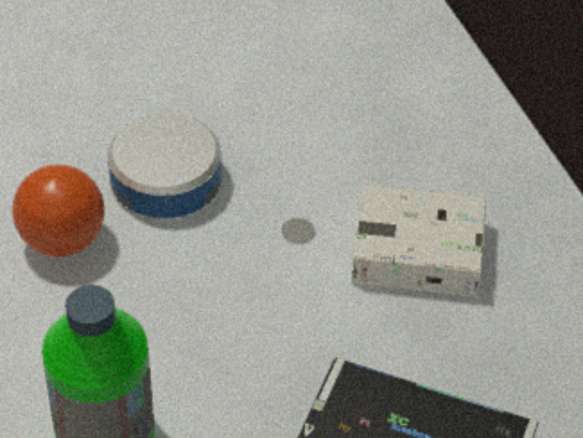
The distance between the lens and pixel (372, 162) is 1.259 metres.
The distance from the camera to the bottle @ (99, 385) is 0.992 metres.
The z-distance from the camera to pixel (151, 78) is 1.319 metres.
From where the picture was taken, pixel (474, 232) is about 1.174 metres away.
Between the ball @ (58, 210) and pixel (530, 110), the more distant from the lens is pixel (530, 110).
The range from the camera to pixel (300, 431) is 1.064 metres.
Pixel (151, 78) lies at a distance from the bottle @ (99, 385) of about 0.391 metres.
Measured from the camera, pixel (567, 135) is 1.663 metres away.
